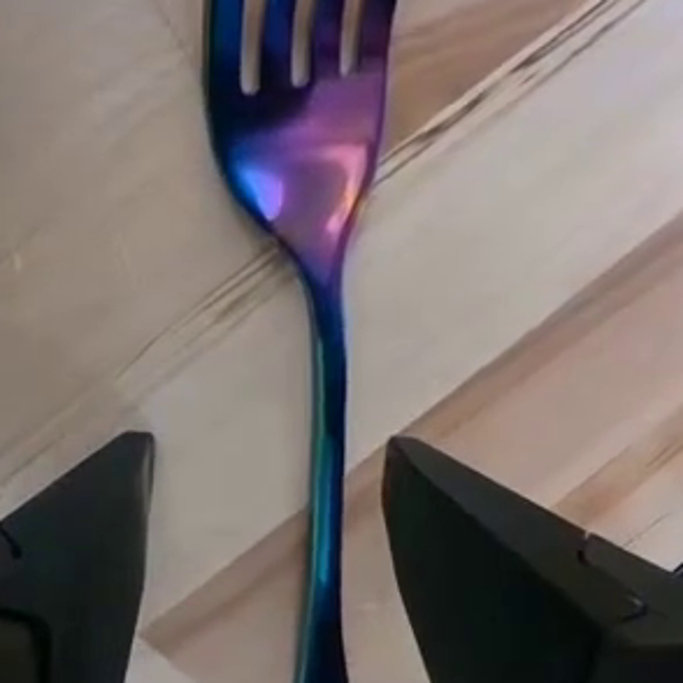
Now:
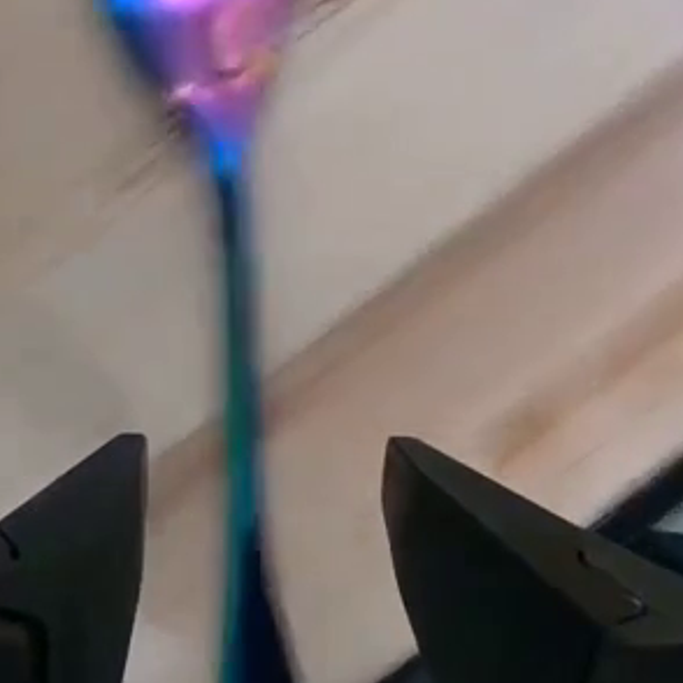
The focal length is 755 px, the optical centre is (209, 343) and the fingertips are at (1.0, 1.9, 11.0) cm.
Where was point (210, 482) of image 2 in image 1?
[291, 573]
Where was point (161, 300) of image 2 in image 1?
[253, 408]
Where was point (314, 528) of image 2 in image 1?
[385, 614]
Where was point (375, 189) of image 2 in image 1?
[457, 297]
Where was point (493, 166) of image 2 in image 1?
[556, 275]
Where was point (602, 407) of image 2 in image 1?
[658, 482]
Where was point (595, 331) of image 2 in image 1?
[648, 416]
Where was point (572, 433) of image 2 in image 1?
[631, 508]
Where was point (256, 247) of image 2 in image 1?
[346, 354]
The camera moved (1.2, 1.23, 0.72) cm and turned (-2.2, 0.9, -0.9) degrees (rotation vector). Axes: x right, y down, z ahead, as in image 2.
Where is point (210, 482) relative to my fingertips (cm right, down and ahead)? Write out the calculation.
Same point in image 1: (291, 573)
Lens distortion: small
Without the rotation = (291, 573) rotated by (2.2, -0.9, 0.9) degrees = (275, 542)
Parallax in x = 275 - 210 = 65 px
Pixels from centre = 275 - 209 = 66 px
Depth = (focal length * move right - pixels from centre * move ahead) / parallax = (755 * 1.2 - 66 * 0.72) / 65 = (906 - 47.52) / 65 = 858.48 / 65 = 13.2 cm
Right of the camera = (x - centre x) * depth / focal length = (210 - 209) * 13.2 / 755 = 0.0 cm
Down from the camera = (y - centre y) * depth / focal length = (482 - 343) * 13.2 / 755 = 2.4 cm
Offset = (right, down, depth) - fingertips = (0.0, 2.4, 13.2) - (1.0, 1.9, 11.0) = (-1.0, 0.5, 2.2) cm
Between the fingers? no
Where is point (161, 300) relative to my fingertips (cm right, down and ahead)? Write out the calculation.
Same point in image 1: (253, 408)
Lens distortion: small
Without the rotation = (253, 408) rotated by (2.2, -0.9, 0.9) degrees = (240, 379)
Parallax in x = 240 - 161 = 79 px
Pixels from centre = 240 - 209 = 31 px
Depth = (focal length * move right - pixels from centre * move ahead) / parallax = (755 * 1.2 - 31 * 0.72) / 79 = (906 - 22.32) / 79 = 883.68 / 79 = 11.2 cm
Right of the camera = (x - centre x) * depth / focal length = (161 - 209) * 11.2 / 755 = -0.7 cm
Down from the camera = (y - centre y) * depth / focal length = (300 - 343) * 11.2 / 755 = -0.6 cm
Offset = (right, down, depth) - fingertips = (-0.7, -0.6, 11.2) - (1.0, 1.9, 11.0) = (-1.7, -2.5, 0.2) cm
Between the fingers? no
